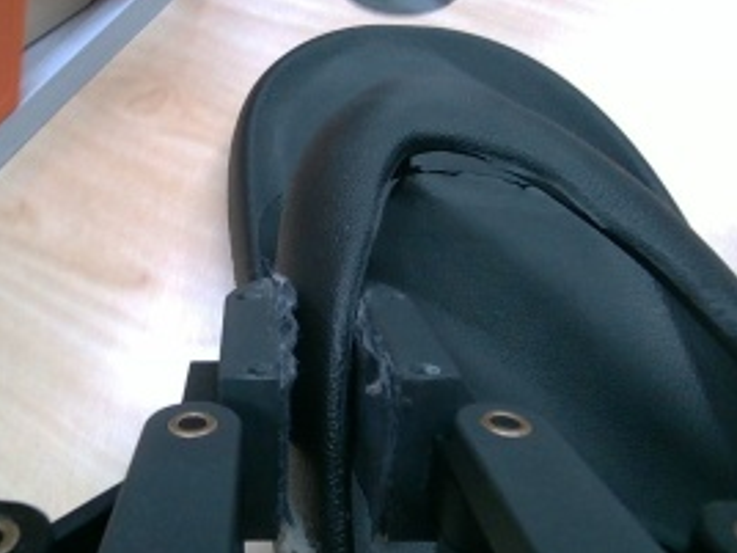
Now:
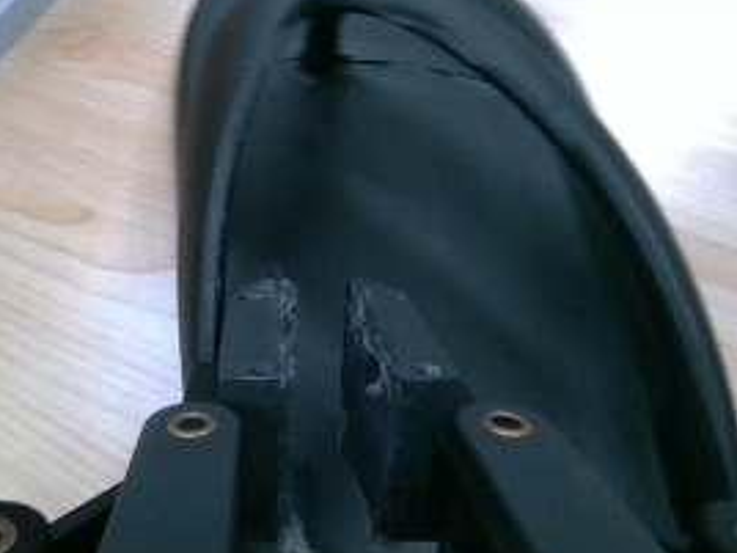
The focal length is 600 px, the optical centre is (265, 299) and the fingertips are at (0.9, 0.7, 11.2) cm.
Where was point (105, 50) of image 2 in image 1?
[170, 104]
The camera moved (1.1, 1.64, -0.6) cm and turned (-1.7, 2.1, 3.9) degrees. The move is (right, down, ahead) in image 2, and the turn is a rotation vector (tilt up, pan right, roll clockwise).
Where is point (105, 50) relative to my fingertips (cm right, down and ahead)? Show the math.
Match in image 1: (170, 104)
Lens distortion: small
With the camera's turn undone = (170, 104) rotated by (1.7, -2.1, -3.9) degrees = (132, 91)
Shift in y = 91 - 50 = 41 px
Pixels from centre = 91 - 299 = -208 px
Depth = (focal length × move down - pixels from centre × move ahead) / shift = (600 × 1.64 - (-208) × (-0.6)) / 41 = (984 - 124.8) / 41 = 859.2 / 41 = 21.0 cm
Right of the camera = (x - centre x) × depth / focal length = (105 - 265) × 21.0 / 600 = -5.6 cm
Down from the camera = (y - centre y) × depth / focal length = (50 - 299) × 21.0 / 600 = -8.7 cm
Offset = (right, down, depth) - fingertips = (-5.6, -8.7, 21.0) - (0.9, 0.7, 11.2) = (-6.5, -9.4, 9.8) cm
Between the fingers? no
